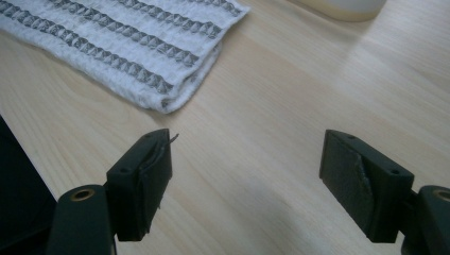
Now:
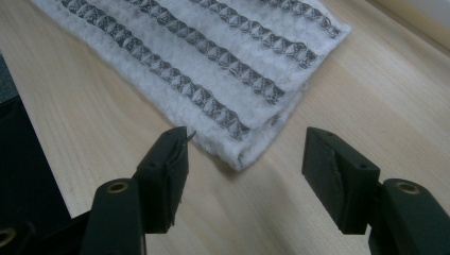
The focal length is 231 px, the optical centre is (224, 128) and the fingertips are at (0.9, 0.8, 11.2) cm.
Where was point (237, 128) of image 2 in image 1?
[163, 86]
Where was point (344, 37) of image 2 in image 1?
[244, 14]
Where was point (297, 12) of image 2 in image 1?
[208, 2]
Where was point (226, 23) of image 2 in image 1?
[154, 19]
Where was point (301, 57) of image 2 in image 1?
[210, 32]
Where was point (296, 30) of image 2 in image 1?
[207, 14]
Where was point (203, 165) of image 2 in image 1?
[139, 117]
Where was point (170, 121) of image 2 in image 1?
[113, 92]
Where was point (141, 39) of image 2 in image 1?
[87, 38]
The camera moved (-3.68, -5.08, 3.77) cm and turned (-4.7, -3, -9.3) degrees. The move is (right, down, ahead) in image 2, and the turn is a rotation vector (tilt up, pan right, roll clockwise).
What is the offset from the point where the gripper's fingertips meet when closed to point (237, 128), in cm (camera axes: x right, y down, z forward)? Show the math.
Match in image 1: (163, 86)
Lens distortion: small
Corrected for the turn = (163, 86) rotated by (4.7, 3, 9.3) degrees = (184, 58)
Shift in y = 58 - 128 = -70 px
Pixels from centre = 58 - 128 = -70 px
Depth = (focal length * move down - pixels from centre * move ahead) / shift = (231 * (-5.08) - (-70) * 3.77) / (-70) = (-1173.48 - (-263.9)) / (-70) = -909.58 / (-70) = 13.0 cm
Right of the camera = (x - centre x) * depth / focal length = (237 - 224) * 13.0 / 231 = 0.7 cm
Down from the camera = (y - centre y) * depth / focal length = (128 - 128) * 13.0 / 231 = 0.0 cm
Offset = (right, down, depth) - fingertips = (0.7, 0.0, 13.0) - (0.9, 0.8, 11.2) = (-0.2, -0.8, 1.8) cm
Between the fingers? no
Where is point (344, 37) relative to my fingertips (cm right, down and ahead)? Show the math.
Match in image 1: (244, 14)
Lens distortion: small
Corrected for the turn = (244, 14) rotated by (4.7, 3, 9.3) degrees = (278, -6)
Shift in x = 278 - 344 = -66 px
Pixels from centre = 278 - 224 = 54 px
Depth = (focal length * move right - pixels from centre * move ahead) / shift = (231 * (-3.68) - 54 * 3.77) / (-66) = (-850.08 - 203.58) / (-66) = -1053.66 / (-66) = 16.0 cm
Right of the camera = (x - centre x) * depth / focal length = (344 - 224) * 16.0 / 231 = 8.3 cm
Down from the camera = (y - centre y) * depth / focal length = (37 - 128) * 16.0 / 231 = -6.3 cm
Offset = (right, down, depth) - fingertips = (8.3, -6.3, 16.0) - (0.9, 0.8, 11.2) = (7.4, -7.1, 4.8) cm
Between the fingers? no
